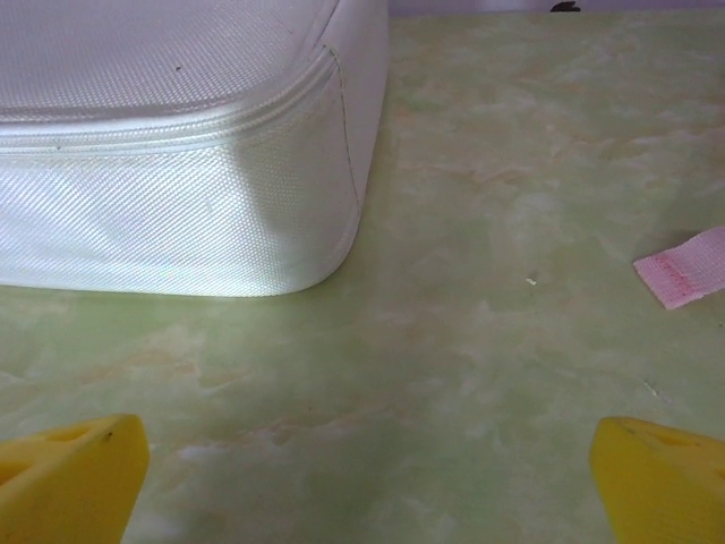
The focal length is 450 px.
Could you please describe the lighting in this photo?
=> The lighting is uneven, with a bright patch on the front of the white case and dimmer areas elsewhere.
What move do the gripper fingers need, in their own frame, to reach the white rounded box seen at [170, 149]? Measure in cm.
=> Reaching the white rounded box seen at [170, 149] means the fingers travel 6.1 cm to the left, 3.9 cm up and 6.7 cm forward.
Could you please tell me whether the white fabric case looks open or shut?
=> It looks shut.
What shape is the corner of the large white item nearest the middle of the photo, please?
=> The corner is smoothly rounded rather than sharp.
